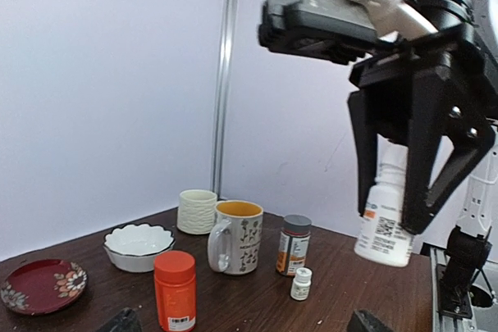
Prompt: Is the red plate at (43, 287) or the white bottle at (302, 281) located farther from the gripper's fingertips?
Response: red plate

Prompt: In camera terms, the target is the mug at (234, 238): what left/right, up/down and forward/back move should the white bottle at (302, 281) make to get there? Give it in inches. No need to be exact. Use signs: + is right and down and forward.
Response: (-4, -2, +2)

